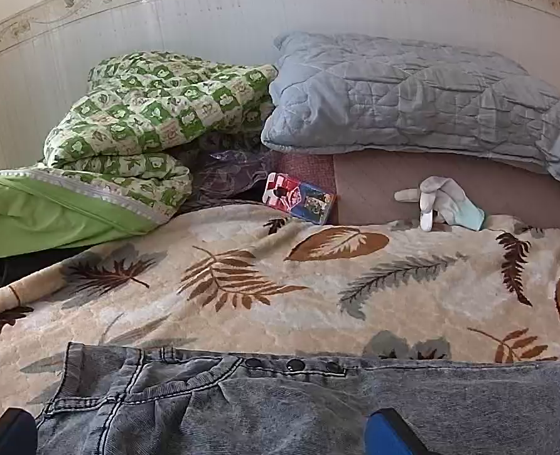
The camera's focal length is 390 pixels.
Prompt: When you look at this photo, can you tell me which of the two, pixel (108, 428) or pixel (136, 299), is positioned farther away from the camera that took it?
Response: Pixel (136, 299).

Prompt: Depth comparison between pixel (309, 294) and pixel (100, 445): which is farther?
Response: Pixel (309, 294).

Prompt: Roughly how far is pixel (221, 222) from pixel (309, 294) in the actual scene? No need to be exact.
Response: 228mm.

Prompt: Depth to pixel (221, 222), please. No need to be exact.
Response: 603mm.

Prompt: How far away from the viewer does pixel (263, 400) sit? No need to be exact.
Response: 234mm.

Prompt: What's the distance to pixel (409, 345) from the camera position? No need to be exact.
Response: 346mm.

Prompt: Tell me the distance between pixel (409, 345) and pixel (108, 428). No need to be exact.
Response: 278mm.

